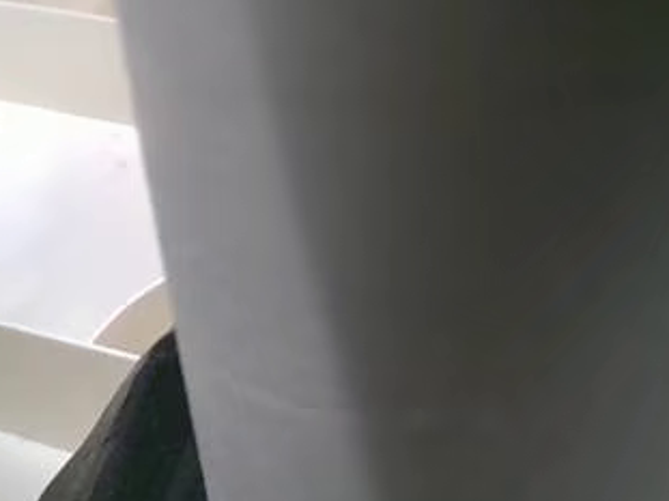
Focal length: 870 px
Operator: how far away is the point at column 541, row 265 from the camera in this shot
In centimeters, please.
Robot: 5.0 centimeters
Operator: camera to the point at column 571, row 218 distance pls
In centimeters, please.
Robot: 4.8 centimeters
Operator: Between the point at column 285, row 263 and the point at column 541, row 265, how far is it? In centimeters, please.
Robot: 1.6 centimeters
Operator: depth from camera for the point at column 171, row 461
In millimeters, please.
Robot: 64 millimeters
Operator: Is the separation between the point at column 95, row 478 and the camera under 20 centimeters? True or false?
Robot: true
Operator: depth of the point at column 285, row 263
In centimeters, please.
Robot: 5.5 centimeters
